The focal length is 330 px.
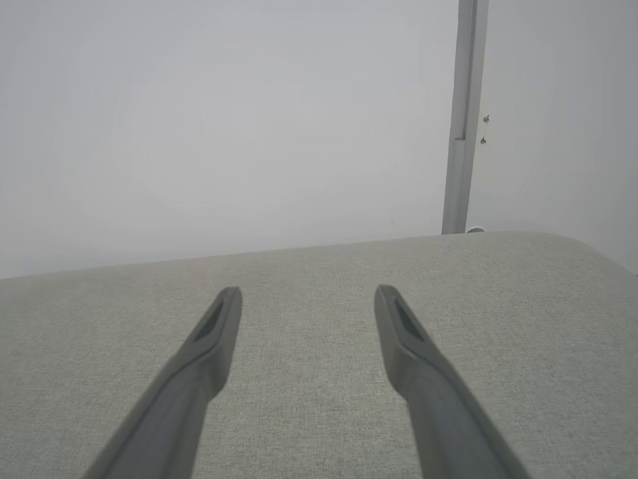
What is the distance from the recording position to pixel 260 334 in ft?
1.04

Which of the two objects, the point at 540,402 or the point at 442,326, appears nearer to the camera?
the point at 540,402

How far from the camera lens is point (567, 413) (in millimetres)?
226

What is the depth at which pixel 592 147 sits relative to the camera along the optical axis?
620mm

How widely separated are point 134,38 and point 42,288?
0.41m

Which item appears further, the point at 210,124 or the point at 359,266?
the point at 210,124

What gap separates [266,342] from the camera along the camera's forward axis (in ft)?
1.01

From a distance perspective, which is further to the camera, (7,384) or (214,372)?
(7,384)

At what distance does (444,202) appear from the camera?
2.126 feet

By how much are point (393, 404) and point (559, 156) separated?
0.61 m

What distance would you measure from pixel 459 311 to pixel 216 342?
294mm

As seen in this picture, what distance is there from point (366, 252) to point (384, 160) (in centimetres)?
22.8

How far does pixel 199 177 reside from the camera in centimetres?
60.4

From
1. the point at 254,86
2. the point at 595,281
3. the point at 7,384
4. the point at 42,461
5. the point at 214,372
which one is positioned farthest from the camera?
the point at 254,86

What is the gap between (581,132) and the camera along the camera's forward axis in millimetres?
608

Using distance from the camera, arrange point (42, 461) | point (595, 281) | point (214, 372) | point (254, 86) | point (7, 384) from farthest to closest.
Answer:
point (254, 86), point (595, 281), point (7, 384), point (42, 461), point (214, 372)

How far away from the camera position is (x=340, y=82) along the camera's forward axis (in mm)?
546

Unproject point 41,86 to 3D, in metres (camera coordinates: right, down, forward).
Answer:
(-0.473, -0.262, 0.522)

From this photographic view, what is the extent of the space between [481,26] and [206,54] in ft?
1.46

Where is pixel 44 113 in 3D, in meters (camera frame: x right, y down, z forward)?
(-0.481, -0.222, 0.541)

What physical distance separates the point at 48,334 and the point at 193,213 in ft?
1.08

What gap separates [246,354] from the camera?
296 millimetres

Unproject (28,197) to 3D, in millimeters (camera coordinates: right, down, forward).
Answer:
(-567, -83, 602)
